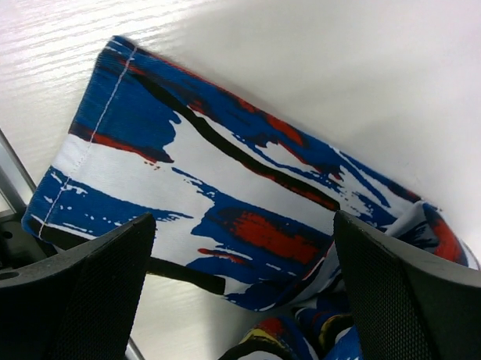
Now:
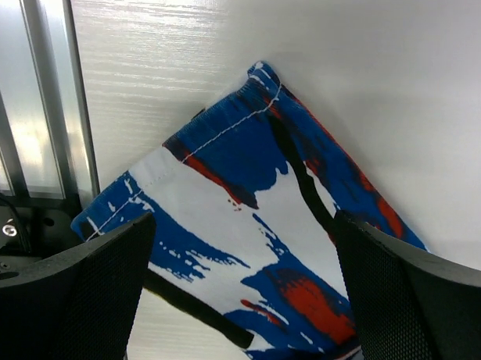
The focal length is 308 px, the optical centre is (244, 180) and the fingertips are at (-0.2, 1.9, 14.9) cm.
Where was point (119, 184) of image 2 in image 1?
[48, 178]
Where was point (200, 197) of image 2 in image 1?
[120, 168]
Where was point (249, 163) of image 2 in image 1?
[145, 124]
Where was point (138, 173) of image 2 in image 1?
[60, 164]
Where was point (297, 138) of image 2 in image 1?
[168, 87]
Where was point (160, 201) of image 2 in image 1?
[89, 182]
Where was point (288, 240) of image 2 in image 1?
[213, 182]
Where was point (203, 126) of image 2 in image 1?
[91, 104]
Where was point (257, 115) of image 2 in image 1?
[124, 77]
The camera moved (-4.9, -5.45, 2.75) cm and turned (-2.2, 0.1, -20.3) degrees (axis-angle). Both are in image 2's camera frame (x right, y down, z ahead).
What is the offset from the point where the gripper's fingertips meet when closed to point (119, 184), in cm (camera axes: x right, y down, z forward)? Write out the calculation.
Match in image 1: (48, 178)
Lens distortion: small
Without the rotation = (48, 178) rotated by (2.2, -0.1, 20.3) degrees = (61, 98)
Disparity in y = 98 - 184 = -86 px
Pixels from centre = 98 - 180 = -82 px
Depth = (focal length * move down - pixels from centre * move ahead) / disparity = (308 * (-5.45) - (-82) * 2.75) / (-86) = (-1678.6 - (-225.5)) / (-86) = -1453.1 / (-86) = 16.9 cm
Right of the camera = (x - centre x) * depth / focal length = (119 - 244) * 16.9 / 308 = -6.9 cm
Down from the camera = (y - centre y) * depth / focal length = (184 - 180) * 16.9 / 308 = 0.2 cm
From the fingertips = (right, down, depth) - fingertips = (-6.9, 0.2, 16.9) - (-0.2, 1.9, 14.9) = (-6.7, -1.7, 2.0) cm
Is that point where the fingertips would close? no
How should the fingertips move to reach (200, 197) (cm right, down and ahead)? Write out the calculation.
Match in image 1: (120, 168)
Lens distortion: small
Without the rotation = (120, 168) rotated by (2.2, -0.1, 20.3) degrees = (133, 114)
Disparity in y = 114 - 197 = -83 px
Pixels from centre = 114 - 180 = -66 px
Depth = (focal length * move down - pixels from centre * move ahead) / disparity = (308 * (-5.45) - (-66) * 2.75) / (-83) = (-1678.6 - (-181.5)) / (-83) = -1497.1 / (-83) = 18.0 cm
Right of the camera = (x - centre x) * depth / focal length = (200 - 244) * 18.0 / 308 = -2.6 cm
Down from the camera = (y - centre y) * depth / focal length = (197 - 180) * 18.0 / 308 = 1.0 cm
From the fingertips = (right, down, depth) - fingertips = (-2.6, 1.0, 18.0) - (-0.2, 1.9, 14.9) = (-2.4, -0.9, 3.1) cm
Is that point where the fingertips would close? no
